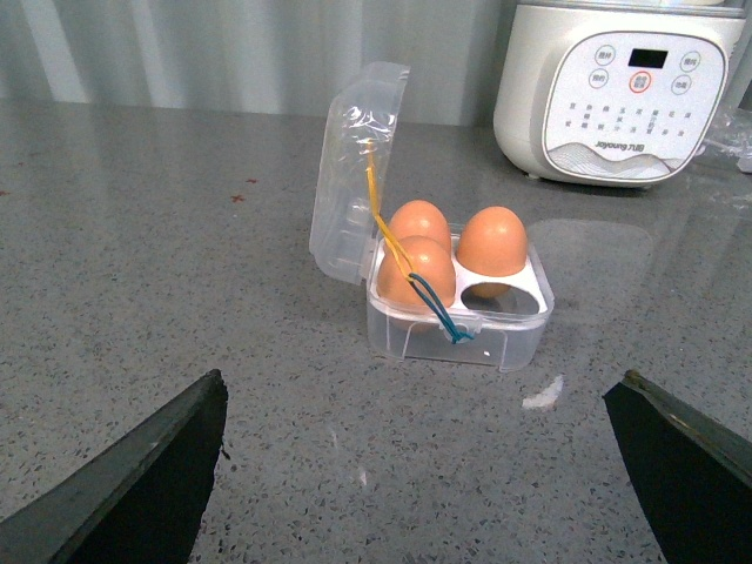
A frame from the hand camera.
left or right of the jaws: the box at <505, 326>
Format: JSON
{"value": "right"}

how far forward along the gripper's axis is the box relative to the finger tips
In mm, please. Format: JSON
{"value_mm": 114}

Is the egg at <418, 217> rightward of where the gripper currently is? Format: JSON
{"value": true}

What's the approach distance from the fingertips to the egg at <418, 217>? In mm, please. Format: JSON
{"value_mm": 175}

